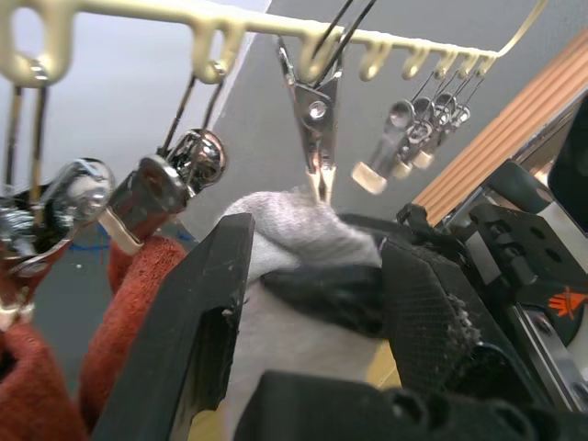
<question>So how far away from us is point (307, 319) in this picture?</question>
<answer>0.125 m.</answer>
<question>How far into the scene is point (560, 320), counting from the camera?</question>
<answer>0.108 m.</answer>
<question>Next: point (224, 290) or point (300, 344), which is closer to the camera?</question>
<answer>Point (224, 290).</answer>
<question>distance camera point (519, 292)</question>
<answer>0.107 m.</answer>
<question>How far apart, point to point, are point (307, 319) and point (560, 320)?</question>
<answer>0.079 m.</answer>
